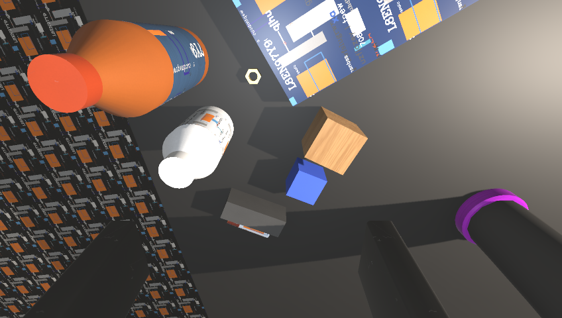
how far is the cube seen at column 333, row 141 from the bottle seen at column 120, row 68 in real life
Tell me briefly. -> ~0.204 metres
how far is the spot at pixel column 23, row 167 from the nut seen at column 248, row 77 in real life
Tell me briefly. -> ~1.772 metres
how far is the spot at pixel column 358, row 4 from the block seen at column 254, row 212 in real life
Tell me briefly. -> ~0.265 metres
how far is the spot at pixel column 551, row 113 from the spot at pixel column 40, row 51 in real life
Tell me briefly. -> ~1.704 metres
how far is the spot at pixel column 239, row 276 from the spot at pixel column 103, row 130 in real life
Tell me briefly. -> ~1.262 metres
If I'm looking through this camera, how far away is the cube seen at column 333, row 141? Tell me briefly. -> Looks like 0.287 metres.
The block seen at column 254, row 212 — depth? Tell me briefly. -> Estimated at 0.349 metres.
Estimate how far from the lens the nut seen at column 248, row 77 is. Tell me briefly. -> It's about 0.300 metres away.
